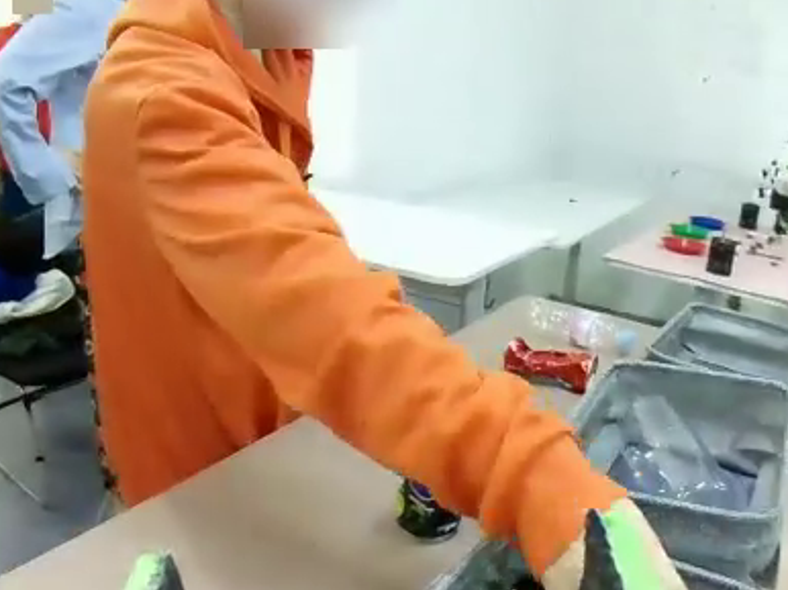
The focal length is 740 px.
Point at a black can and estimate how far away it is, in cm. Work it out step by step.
Location: (419, 527)
Edge pixels: (398, 494), (449, 538)
Apparent span = √((449 - 398)² + (538 - 494)²) = 67 px
True span ≈ 6.2 cm
Depth = focal length · true span / apparent span = 740 · 6.2 / 67 = 68.5 cm
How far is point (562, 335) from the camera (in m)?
1.156
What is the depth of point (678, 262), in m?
1.999
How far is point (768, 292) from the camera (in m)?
1.792
